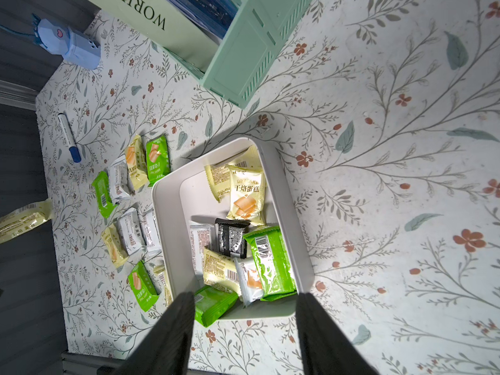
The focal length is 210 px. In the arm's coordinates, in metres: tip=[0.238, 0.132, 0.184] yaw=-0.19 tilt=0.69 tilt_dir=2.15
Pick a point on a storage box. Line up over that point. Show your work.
Storage box: at (167, 227)
Spot straight below the gripper: (322, 231)
Offset right in the picture ≈ -0.218 m
Offset up in the picture ≈ -0.011 m
Picture right, in the arm's axes = (cos(yaw), sin(yaw)) = (cos(-0.19), sin(-0.19)) = (0.982, -0.189)
Picture up, in the arm's axes = (-sin(yaw), cos(yaw)) = (0.189, 0.982)
Move = offset right × picture right + offset up × picture up = -0.218 × (0.982, -0.189) + (-0.011) × (0.189, 0.982) = (-0.216, 0.030) m
Goal = tip + move = (0.238, 0.132) + (-0.216, 0.030) = (0.022, 0.162) m
Distance to move = √((-0.216)² + 0.030²) = 0.218 m
Already lined up (within 0.02 m)? 0.218 ≥ 0.02, so no
